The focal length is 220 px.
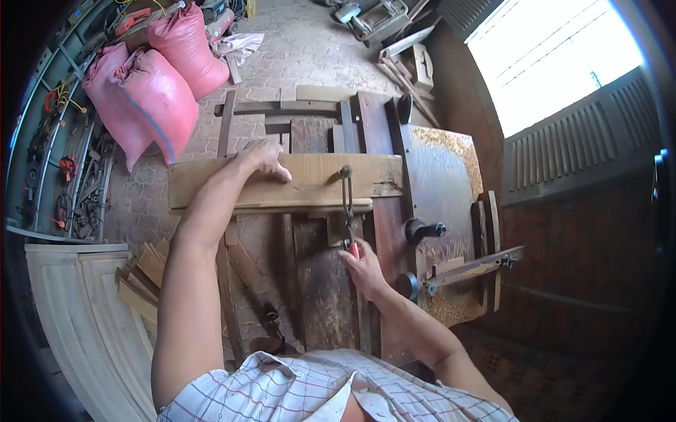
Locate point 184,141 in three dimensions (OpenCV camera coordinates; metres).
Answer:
(-1.011, -0.426, 1.107)

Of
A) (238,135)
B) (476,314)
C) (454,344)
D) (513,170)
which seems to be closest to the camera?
(454,344)

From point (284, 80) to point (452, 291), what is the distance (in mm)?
1751

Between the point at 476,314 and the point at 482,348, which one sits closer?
the point at 476,314

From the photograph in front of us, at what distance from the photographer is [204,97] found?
1.318 m

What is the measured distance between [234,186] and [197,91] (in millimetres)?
1356

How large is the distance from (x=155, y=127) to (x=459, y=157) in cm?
169.6

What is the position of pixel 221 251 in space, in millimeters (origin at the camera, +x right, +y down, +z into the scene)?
(-322, 123, 526)

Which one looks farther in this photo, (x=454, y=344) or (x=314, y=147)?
(x=314, y=147)

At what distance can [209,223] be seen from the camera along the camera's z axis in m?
0.294

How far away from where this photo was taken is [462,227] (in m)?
0.718

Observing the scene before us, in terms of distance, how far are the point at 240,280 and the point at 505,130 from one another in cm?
196.7

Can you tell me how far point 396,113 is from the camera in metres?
0.664

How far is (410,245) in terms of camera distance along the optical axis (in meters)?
0.627

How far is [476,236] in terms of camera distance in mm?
715

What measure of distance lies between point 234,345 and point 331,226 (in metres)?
0.463

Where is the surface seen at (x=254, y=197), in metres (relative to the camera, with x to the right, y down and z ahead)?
(-0.215, -0.025, 0.527)

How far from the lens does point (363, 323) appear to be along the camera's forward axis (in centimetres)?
57.3

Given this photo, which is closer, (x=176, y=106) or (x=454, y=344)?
(x=454, y=344)

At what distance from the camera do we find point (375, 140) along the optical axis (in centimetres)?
65.4

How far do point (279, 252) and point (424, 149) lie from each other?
1000 mm

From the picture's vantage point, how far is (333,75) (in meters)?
1.576

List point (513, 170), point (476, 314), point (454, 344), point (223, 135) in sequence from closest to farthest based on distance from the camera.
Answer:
point (454, 344) < point (223, 135) < point (476, 314) < point (513, 170)
